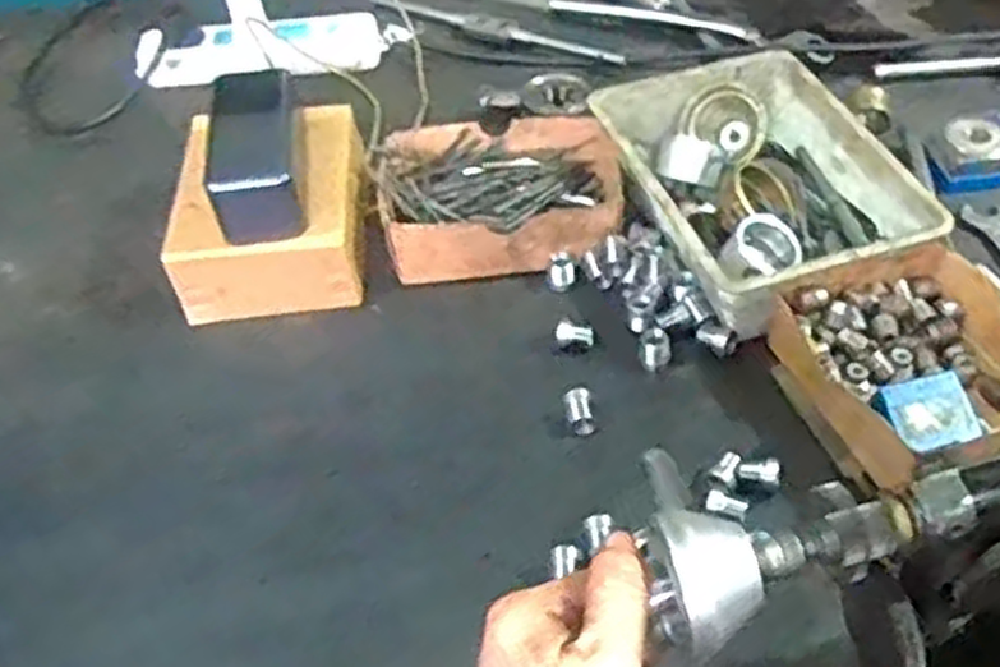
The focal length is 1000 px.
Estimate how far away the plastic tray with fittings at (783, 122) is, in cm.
73.5
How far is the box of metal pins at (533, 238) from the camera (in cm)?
74.2
